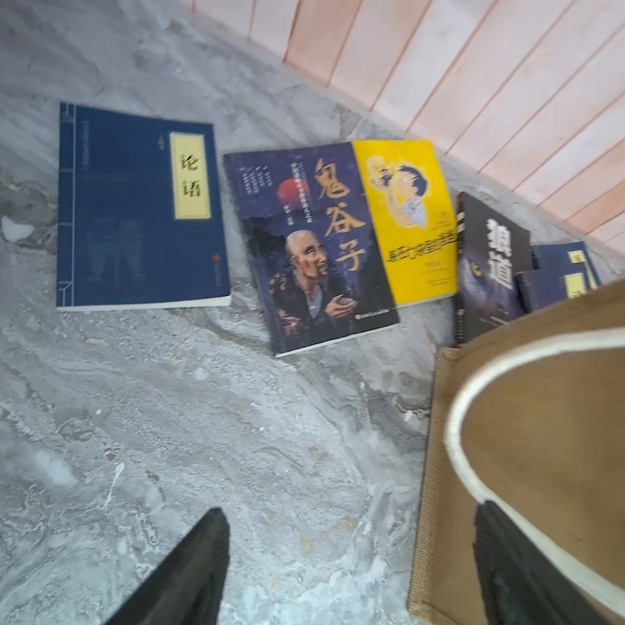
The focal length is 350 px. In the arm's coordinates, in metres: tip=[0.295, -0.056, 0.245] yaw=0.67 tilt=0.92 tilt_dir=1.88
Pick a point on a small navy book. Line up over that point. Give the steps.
Small navy book: at (140, 215)
Going straight down, the gripper lands at: (235, 483)
Gap right in the picture: about -0.107 m
Gap up in the picture: about 0.207 m
Picture right, in the arm's axes = (cos(yaw), sin(yaw)) = (cos(0.67), sin(0.67)) = (0.784, 0.621)
Picture up, in the arm's axes = (-sin(yaw), cos(yaw)) = (-0.621, 0.784)
Move = gap right * picture right + gap up * picture up = -0.107 * (0.784, 0.621) + 0.207 * (-0.621, 0.784) = (-0.212, 0.096) m
Target = tip + move = (0.295, -0.056) + (-0.212, 0.096) = (0.083, 0.040) m
Distance to move = sqrt((-0.212)^2 + 0.096^2) = 0.233 m
Lined up before the move (within 0.02 m)? 0.233 >= 0.02, so no
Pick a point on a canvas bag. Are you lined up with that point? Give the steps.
Canvas bag: at (623, 446)
Going straight down, the gripper lands at: (235, 483)
Gap right in the picture: about 0.206 m
Gap up in the picture: about 0.022 m
Picture right, in the arm's axes = (cos(yaw), sin(yaw)) = (cos(0.67), sin(0.67)) = (0.784, 0.621)
Picture up, in the arm's axes = (-sin(yaw), cos(yaw)) = (-0.621, 0.784)
Move = gap right * picture right + gap up * picture up = 0.206 * (0.784, 0.621) + 0.022 * (-0.621, 0.784) = (0.148, 0.145) m
Target = tip + move = (0.295, -0.056) + (0.148, 0.145) = (0.443, 0.089) m
Distance to move = sqrt(0.148^2 + 0.145^2) = 0.207 m
Lined up (within 0.02 m)? 0.207 >= 0.02, so no
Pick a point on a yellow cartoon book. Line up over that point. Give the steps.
Yellow cartoon book: at (408, 196)
Going straight down, the gripper lands at: (235, 483)
Gap right in the picture: about 0.174 m
Gap up in the picture: about 0.313 m
Picture right, in the arm's axes = (cos(yaw), sin(yaw)) = (cos(0.67), sin(0.67)) = (0.784, 0.621)
Picture up, in the arm's axes = (-sin(yaw), cos(yaw)) = (-0.621, 0.784)
Move = gap right * picture right + gap up * picture up = 0.174 * (0.784, 0.621) + 0.313 * (-0.621, 0.784) = (-0.058, 0.353) m
Target = tip + move = (0.295, -0.056) + (-0.058, 0.353) = (0.237, 0.297) m
Distance to move = sqrt((-0.058)^2 + 0.353^2) = 0.358 m
Lined up before the move (within 0.02 m)? 0.358 >= 0.02, so no
